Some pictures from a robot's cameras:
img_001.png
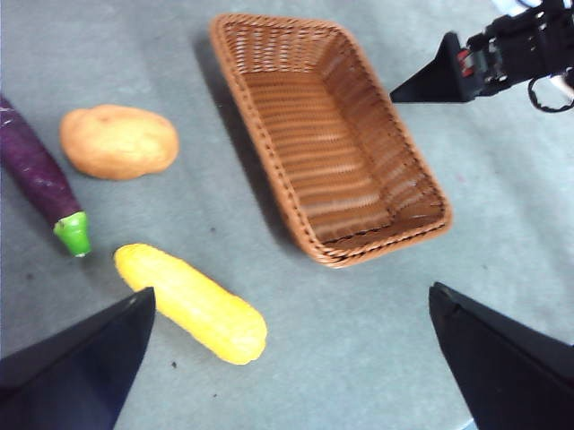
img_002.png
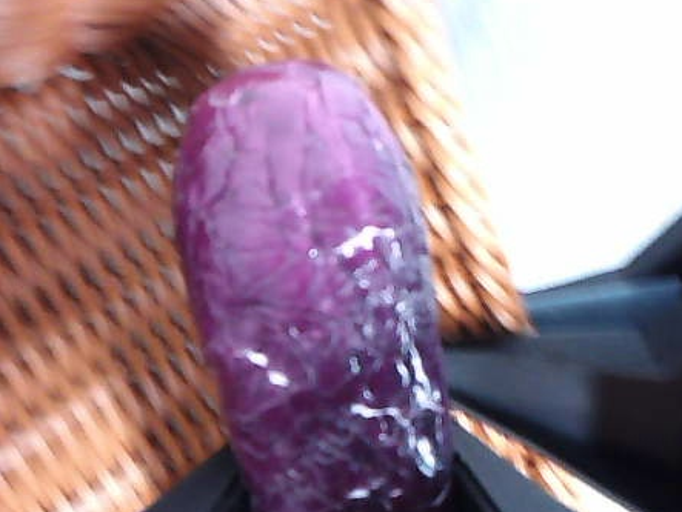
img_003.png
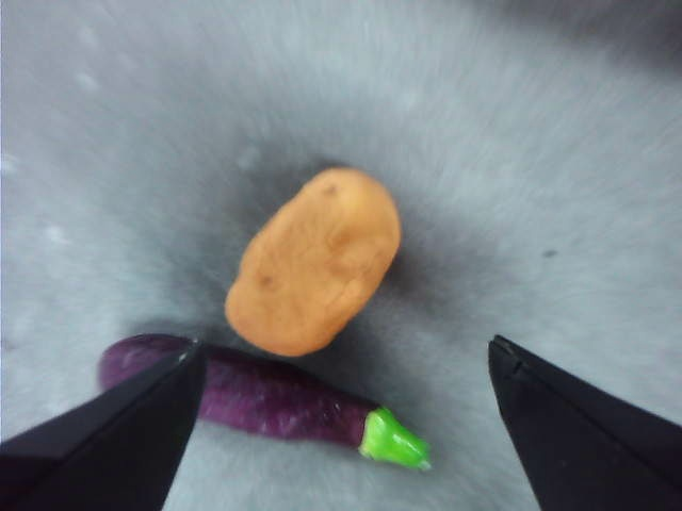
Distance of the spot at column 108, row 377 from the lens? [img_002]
20cm
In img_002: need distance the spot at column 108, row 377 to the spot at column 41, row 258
4cm
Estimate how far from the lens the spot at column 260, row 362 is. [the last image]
25cm
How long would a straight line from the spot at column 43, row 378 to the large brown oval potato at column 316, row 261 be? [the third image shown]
22cm
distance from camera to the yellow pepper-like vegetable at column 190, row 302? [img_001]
30cm
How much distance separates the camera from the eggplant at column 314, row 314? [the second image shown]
8cm
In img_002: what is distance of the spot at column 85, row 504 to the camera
19cm
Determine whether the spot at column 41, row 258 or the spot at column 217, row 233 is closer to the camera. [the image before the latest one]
the spot at column 217, row 233
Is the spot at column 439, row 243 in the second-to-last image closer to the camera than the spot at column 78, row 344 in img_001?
no
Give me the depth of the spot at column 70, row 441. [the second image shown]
19cm
